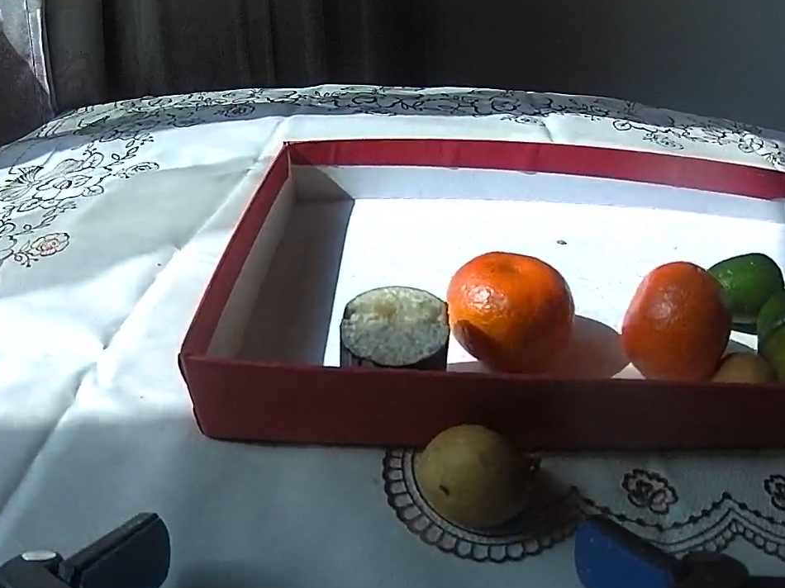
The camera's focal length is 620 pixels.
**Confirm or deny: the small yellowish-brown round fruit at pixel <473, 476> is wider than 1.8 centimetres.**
Yes

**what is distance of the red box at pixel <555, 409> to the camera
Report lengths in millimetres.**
It's roughly 173 millimetres from the lens.

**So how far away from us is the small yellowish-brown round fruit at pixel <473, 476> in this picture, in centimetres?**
Approximately 15 centimetres.

